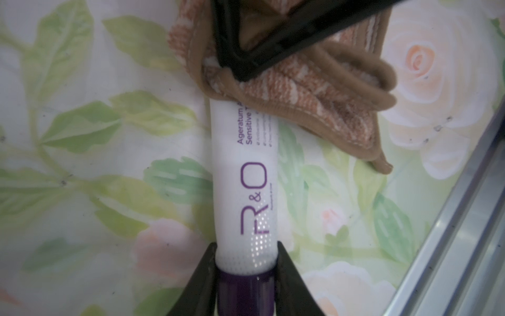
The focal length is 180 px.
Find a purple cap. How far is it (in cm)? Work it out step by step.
Pixel: (246, 293)
Edge pixels: (217, 292), (274, 292)
Size in the image = 274 - 217 = 57 px
Physical size ≈ 2.4 cm
Depth = focal length · physical size / size in the image = 180 · 2.4 / 57 = 7.6 cm
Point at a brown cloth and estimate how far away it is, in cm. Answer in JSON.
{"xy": [325, 89], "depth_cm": 8.1}
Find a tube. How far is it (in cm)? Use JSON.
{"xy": [244, 128], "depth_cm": 8.5}
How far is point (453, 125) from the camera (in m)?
0.137
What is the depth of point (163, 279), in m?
0.089
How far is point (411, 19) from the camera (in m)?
0.139
